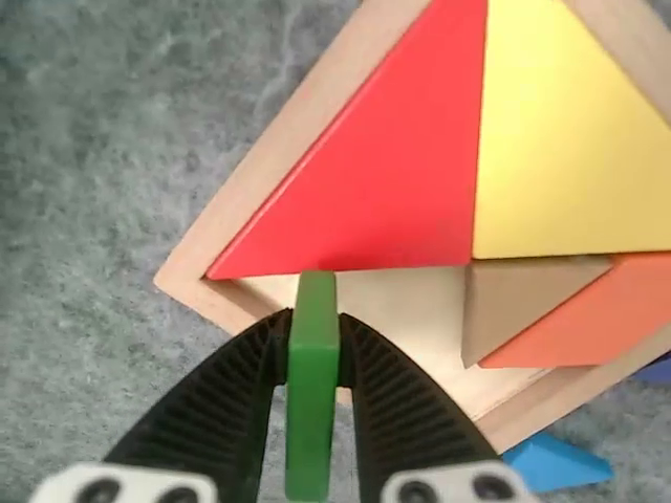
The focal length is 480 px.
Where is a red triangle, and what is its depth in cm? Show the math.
Location: (379, 196)
Opposite edges: (330, 124), (471, 242)
Size in the image = √((471 − 330)² + (242 − 124)²) = 184 px
Physical size ≈ 4.7 cm
Depth = focal length × physical size ÷ size in the image = 480 × 4.7 ÷ 184 = 12.3 cm
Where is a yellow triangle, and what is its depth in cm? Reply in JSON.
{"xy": [574, 165], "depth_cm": 11.2}
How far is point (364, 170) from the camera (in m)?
0.116
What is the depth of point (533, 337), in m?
0.135
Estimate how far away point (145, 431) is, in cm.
8.3
